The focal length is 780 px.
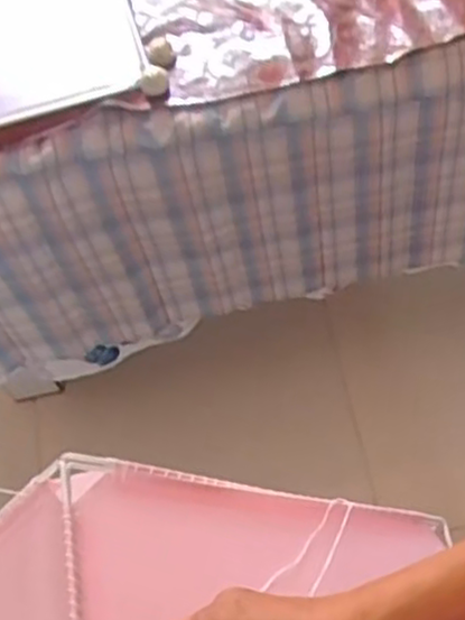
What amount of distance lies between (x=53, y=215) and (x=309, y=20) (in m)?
0.420

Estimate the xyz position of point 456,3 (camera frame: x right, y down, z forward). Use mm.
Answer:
(297, -390, 1098)

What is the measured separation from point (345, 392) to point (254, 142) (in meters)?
0.994

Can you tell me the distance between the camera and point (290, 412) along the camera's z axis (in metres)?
1.941

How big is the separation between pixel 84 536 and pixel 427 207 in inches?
34.83

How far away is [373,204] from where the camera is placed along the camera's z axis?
1.164m

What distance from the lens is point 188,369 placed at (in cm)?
187.3

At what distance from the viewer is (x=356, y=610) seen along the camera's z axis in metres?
0.366

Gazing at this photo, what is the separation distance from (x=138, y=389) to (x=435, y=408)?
2.433ft

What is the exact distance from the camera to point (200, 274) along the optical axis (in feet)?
3.988

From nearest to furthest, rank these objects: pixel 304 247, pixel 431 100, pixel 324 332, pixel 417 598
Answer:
pixel 417 598
pixel 431 100
pixel 304 247
pixel 324 332

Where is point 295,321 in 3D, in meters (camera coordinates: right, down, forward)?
(0.147, 0.032, 1.832)

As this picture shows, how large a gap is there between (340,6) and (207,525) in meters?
0.831

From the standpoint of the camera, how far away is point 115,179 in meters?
1.082

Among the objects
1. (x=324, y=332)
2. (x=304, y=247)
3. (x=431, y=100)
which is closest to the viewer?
(x=431, y=100)

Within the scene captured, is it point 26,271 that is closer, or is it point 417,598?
point 417,598

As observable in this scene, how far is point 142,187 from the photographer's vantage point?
42.81 inches

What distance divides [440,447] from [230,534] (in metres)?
1.594

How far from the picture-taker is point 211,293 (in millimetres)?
1248

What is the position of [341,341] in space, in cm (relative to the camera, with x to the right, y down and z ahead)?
(25.9, 7.8, 186.1)

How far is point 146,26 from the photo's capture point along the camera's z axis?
1.173 m

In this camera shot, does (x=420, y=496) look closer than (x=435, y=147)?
No

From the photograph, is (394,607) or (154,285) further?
(154,285)
